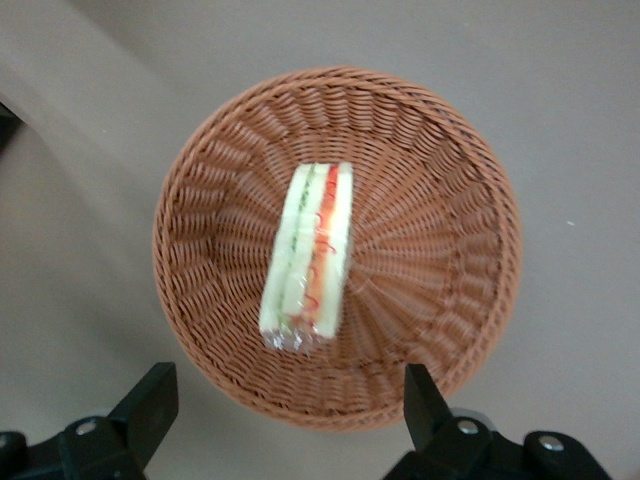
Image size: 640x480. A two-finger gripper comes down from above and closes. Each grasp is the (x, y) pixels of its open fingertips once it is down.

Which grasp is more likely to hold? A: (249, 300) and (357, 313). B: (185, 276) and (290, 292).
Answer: A

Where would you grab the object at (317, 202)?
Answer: [[244, 276], [366, 294]]

